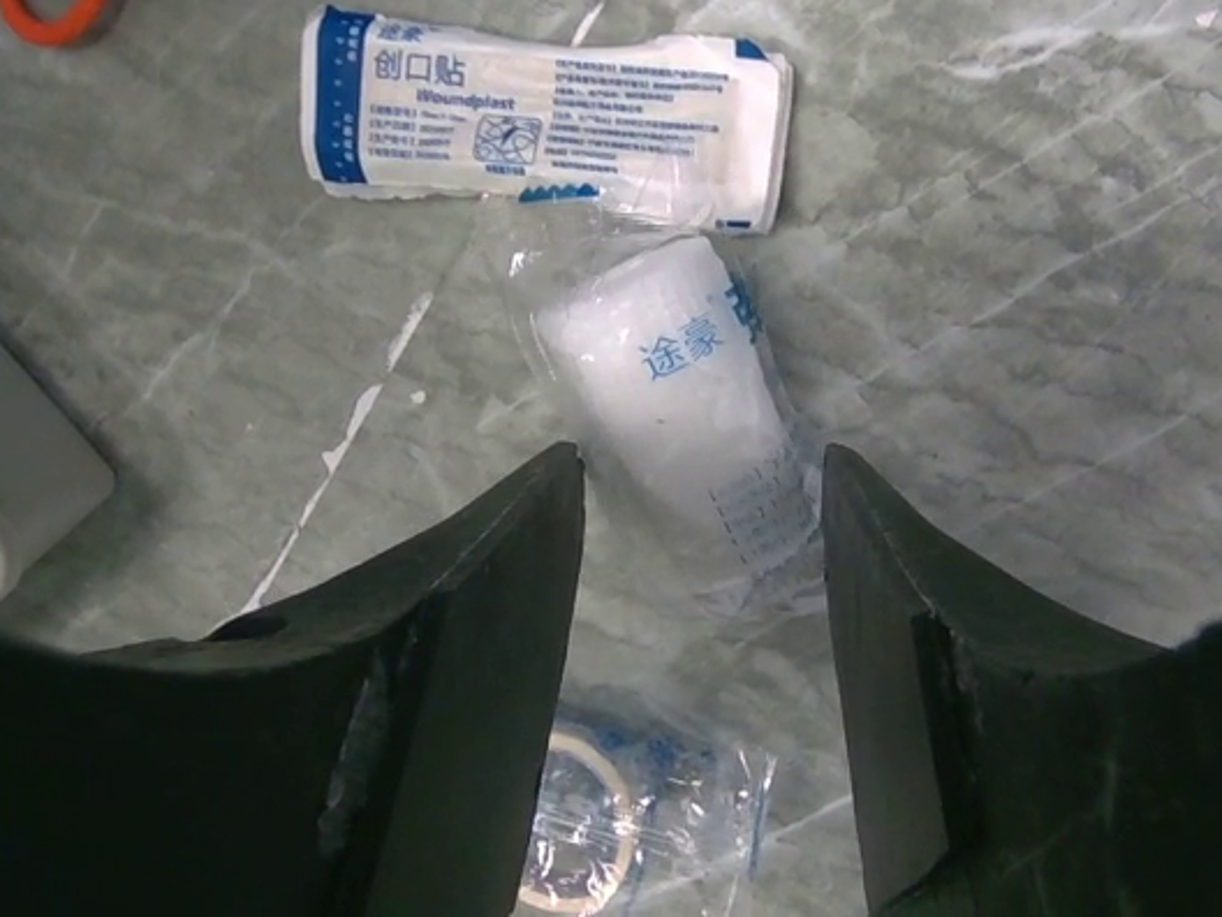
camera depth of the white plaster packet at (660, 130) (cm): 15.1
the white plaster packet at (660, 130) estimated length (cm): 8.5
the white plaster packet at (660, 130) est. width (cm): 2.6
